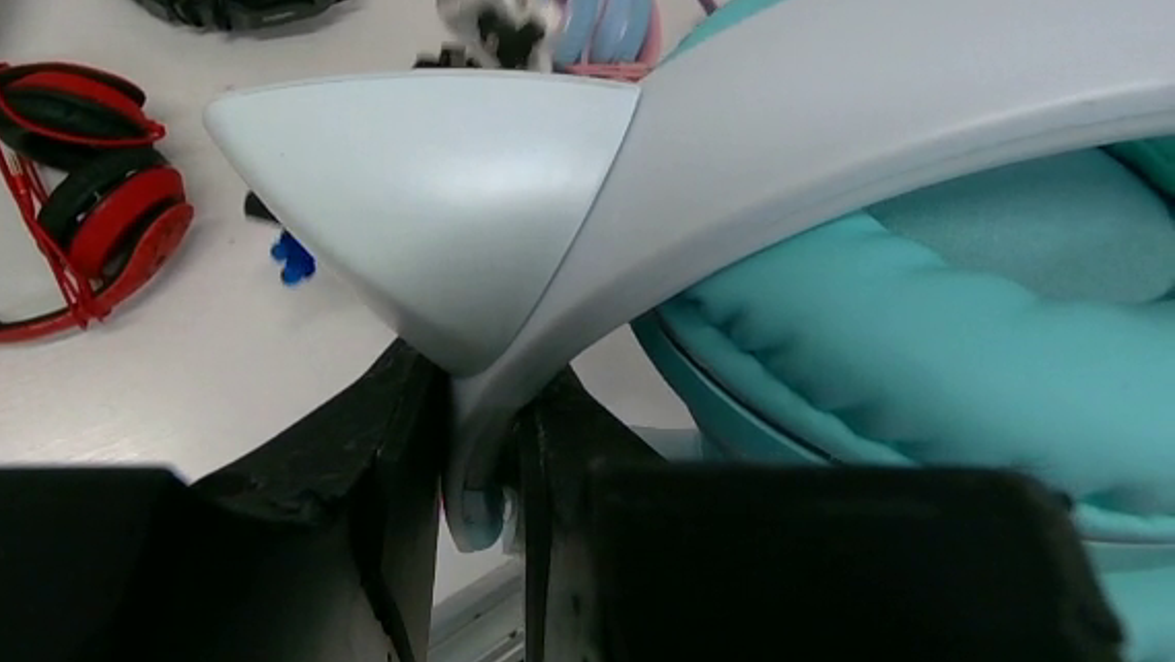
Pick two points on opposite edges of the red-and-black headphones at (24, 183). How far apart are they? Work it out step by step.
Physical span ≈ 16.2 cm
Opposite edges: (24, 64), (24, 339)
Span in pixels = 339 − 64 = 275 px
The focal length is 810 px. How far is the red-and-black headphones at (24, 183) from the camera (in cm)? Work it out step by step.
Distance from the camera = focal length × physical span ÷ span in pixels = 810 × 16.2 ÷ 275 = 47.7 cm
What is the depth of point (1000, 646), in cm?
3.0
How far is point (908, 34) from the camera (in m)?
0.080
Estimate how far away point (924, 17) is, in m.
0.080
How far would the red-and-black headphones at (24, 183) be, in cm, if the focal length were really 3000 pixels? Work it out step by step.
Distance from the camera = focal length × physical span ÷ span in pixels = 3000 × 16.2 ÷ 275 = 176.7 cm
